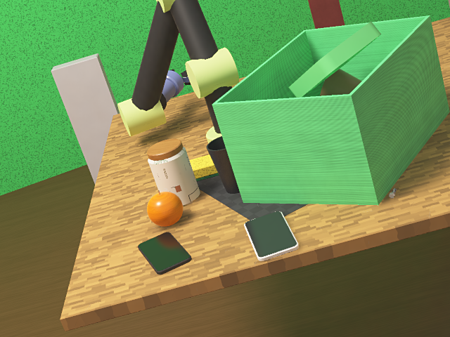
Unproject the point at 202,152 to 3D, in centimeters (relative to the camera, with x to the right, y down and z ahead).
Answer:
(-5.5, -4.0, 208.9)

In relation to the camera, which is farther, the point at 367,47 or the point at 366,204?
the point at 367,47

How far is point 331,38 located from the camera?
6.347 ft

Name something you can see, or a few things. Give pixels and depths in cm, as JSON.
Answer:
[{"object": "phone", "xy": [164, 253], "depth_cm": 164.8}]

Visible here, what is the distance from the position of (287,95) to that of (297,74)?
0.065m

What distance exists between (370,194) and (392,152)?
108mm

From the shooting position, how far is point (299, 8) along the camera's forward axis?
14.873 ft

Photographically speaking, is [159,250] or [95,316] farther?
[159,250]

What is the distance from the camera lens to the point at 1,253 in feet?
12.607

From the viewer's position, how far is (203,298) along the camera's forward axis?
299.0cm

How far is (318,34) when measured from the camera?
1946mm

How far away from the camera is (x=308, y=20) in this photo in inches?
179.80

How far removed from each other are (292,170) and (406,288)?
118.5 cm

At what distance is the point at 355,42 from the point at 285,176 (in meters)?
0.299

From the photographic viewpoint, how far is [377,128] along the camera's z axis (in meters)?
1.591

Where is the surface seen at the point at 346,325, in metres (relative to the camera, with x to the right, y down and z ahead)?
(0.366, 0.472, 2.610)

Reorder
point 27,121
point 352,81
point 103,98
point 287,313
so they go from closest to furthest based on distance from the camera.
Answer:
point 352,81
point 287,313
point 103,98
point 27,121

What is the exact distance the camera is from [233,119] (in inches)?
65.77
